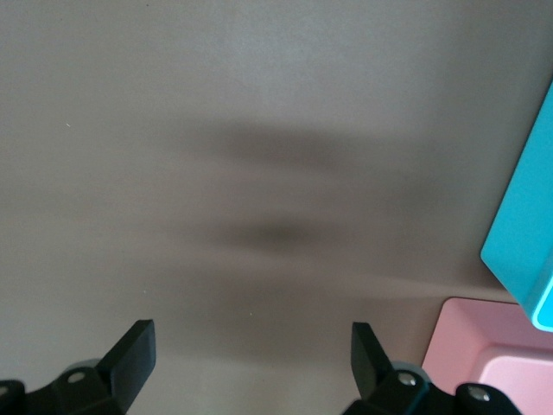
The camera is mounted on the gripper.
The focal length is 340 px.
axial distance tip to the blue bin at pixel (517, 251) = 139 millimetres
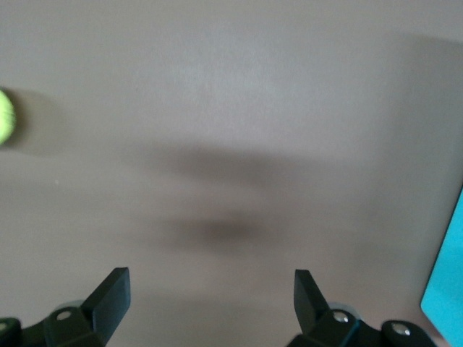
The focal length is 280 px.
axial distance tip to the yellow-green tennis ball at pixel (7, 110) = 140 millimetres
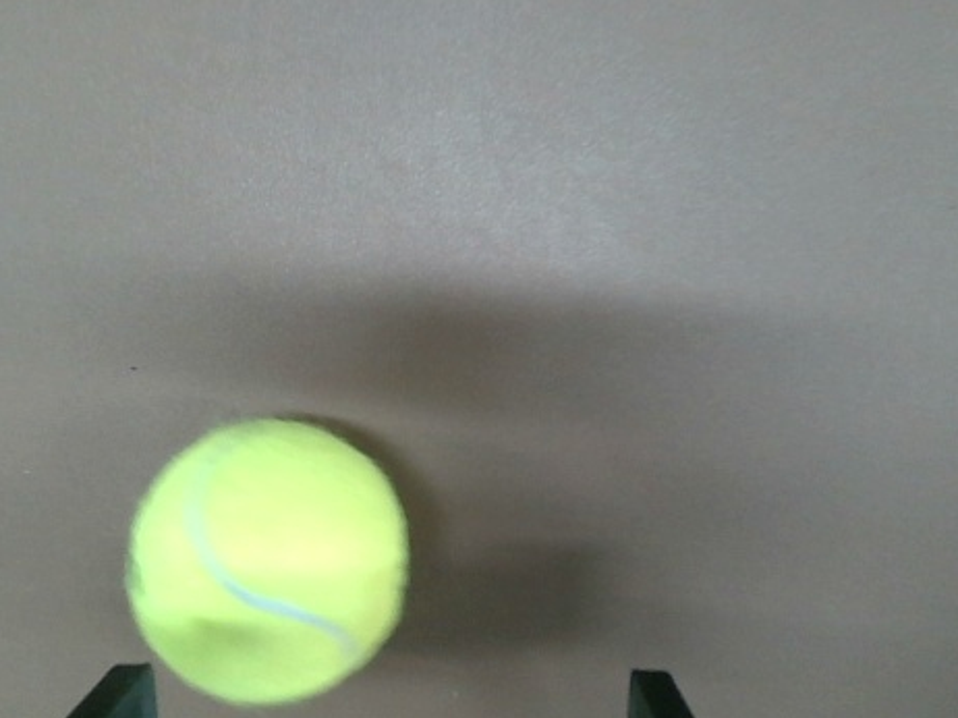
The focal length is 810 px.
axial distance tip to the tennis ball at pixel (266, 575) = 20 millimetres
